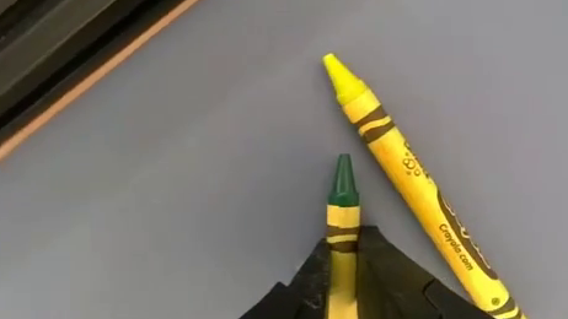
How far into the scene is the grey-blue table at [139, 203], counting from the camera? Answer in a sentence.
The distance between the camera and the grey-blue table at [139, 203] comes out to 9 cm.
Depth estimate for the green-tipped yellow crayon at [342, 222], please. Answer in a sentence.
From where the picture was taken, the green-tipped yellow crayon at [342, 222] is about 9 cm away.
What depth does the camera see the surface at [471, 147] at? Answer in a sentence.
The photo places the surface at [471, 147] at a depth of 9 cm.
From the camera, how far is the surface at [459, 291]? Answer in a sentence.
From where the picture was taken, the surface at [459, 291] is about 9 cm away.
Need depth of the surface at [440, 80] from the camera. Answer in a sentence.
The distance between the camera and the surface at [440, 80] comes out to 8 cm.
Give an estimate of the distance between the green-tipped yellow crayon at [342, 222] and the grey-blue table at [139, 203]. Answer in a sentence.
Going straight from the green-tipped yellow crayon at [342, 222] to the grey-blue table at [139, 203] covers 4 cm.
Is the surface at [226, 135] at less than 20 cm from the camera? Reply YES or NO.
YES
